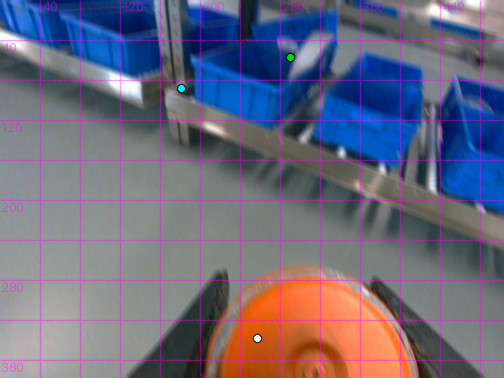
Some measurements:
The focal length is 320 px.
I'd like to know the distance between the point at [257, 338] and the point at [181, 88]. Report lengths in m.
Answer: 1.344 m
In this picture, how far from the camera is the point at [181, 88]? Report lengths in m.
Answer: 1.286 m
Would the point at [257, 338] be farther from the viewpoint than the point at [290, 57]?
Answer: no
